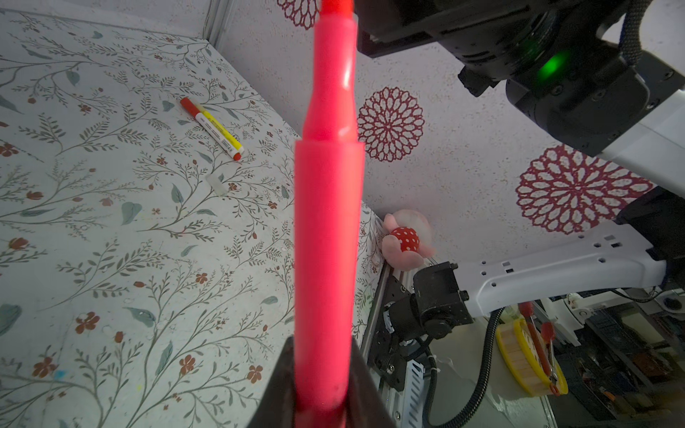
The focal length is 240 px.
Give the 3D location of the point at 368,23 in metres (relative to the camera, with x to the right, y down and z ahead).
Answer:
(0.022, -0.085, 0.115)

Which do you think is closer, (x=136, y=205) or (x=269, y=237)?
(x=136, y=205)

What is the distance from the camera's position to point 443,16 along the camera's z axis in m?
0.10

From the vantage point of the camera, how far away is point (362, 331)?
400mm

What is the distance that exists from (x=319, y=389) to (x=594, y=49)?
0.745 ft

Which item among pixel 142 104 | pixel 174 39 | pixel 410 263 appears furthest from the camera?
pixel 174 39

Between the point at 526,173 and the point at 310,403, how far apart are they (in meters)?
0.67

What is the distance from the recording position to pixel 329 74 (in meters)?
0.05

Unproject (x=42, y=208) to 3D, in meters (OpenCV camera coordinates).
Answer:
(-0.287, -0.003, 0.246)

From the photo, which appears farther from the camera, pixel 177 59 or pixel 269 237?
pixel 177 59

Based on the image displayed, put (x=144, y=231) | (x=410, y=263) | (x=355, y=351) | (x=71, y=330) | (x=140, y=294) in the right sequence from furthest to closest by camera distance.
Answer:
(x=410, y=263), (x=144, y=231), (x=140, y=294), (x=71, y=330), (x=355, y=351)

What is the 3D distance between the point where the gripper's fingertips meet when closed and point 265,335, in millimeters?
244

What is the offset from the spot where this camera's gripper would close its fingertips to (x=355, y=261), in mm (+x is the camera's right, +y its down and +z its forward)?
(9, -39, -33)

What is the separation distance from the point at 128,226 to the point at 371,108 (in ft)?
1.79

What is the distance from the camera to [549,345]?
0.66 m

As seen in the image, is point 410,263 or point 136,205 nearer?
point 136,205

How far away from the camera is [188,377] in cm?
24.0

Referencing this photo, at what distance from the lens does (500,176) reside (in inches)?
21.85

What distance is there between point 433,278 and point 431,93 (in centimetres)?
39.5

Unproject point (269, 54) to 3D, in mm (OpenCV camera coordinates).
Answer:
(-142, -402, 653)

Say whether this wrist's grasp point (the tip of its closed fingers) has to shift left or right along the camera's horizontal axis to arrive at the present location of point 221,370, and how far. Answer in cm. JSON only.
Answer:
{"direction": "left", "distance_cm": 10.7}

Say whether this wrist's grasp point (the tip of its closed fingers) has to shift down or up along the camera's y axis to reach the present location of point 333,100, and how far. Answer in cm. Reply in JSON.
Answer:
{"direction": "up", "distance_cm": 7.4}

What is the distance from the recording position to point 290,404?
65 mm

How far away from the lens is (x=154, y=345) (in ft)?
0.78

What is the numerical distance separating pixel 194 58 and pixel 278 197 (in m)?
0.39

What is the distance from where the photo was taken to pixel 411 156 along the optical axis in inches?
24.21

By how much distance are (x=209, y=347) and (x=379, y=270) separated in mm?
359
